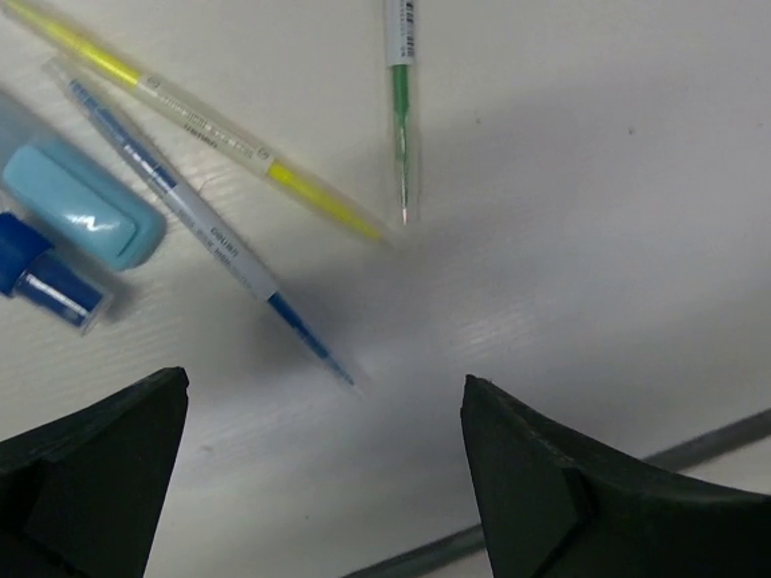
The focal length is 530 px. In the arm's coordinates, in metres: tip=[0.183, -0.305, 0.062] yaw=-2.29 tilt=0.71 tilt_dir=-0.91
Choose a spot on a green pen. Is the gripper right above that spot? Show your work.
Green pen: pixel (400, 20)
Spot straight below the gripper: (304, 347)
Offset right in the image: about 0.032 m
Offset up in the image: about 0.112 m
Image right, in the arm's axes = (cos(yaw), sin(yaw)) = (cos(-2.29), sin(-2.29)) = (-0.659, -0.752)
Image up, in the arm's axes = (-sin(yaw), cos(yaw)) = (0.752, -0.659)
Move = offset right * image right + offset up * image up = 0.032 * (-0.659, -0.752) + 0.112 * (0.752, -0.659) = (0.063, -0.098) m
Target = tip + move = (0.183, -0.305) + (0.063, -0.098) = (0.246, -0.403) m
Distance to move = sqrt(0.063^2 + (-0.098)^2) = 0.117 m
Lined up (within 0.02 m)? 0.117 >= 0.02, so no
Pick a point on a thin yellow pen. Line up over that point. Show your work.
Thin yellow pen: pixel (183, 107)
Spot straight below the gripper: (304, 347)
Offset right in the image: about -0.040 m
Offset up in the image: about 0.082 m
Image right, in the arm's axes = (cos(yaw), sin(yaw)) = (cos(-2.29), sin(-2.29)) = (-0.659, -0.752)
Image up, in the arm's axes = (-sin(yaw), cos(yaw)) = (0.752, -0.659)
Move = offset right * image right + offset up * image up = -0.040 * (-0.659, -0.752) + 0.082 * (0.752, -0.659) = (0.088, -0.024) m
Target = tip + move = (0.183, -0.305) + (0.088, -0.024) = (0.271, -0.329) m
Distance to move = sqrt(0.088^2 + (-0.024)^2) = 0.091 m
Already lined up (within 0.02 m)? 0.091 >= 0.02, so no
